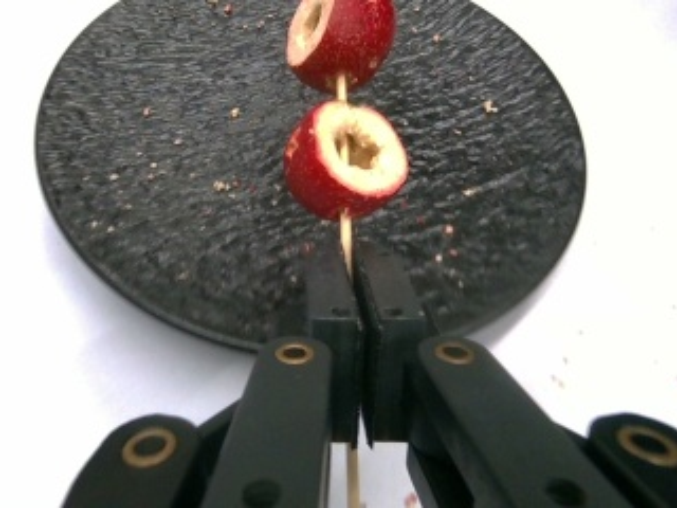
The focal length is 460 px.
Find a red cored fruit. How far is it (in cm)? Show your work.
Pixel: (335, 185)
Edge pixels: (302, 121), (383, 201)
Span in pixels = √((383 − 302)² + (201 − 121)²) = 114 px
Real span ≈ 2.4 cm
Distance = focal length × real span / span in pixels = 460 × 2.4 / 114 = 9.7 cm
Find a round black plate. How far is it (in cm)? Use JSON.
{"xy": [180, 216], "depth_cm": 16.0}
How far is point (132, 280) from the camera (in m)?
0.137
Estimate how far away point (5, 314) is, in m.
0.153
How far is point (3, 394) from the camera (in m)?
0.140
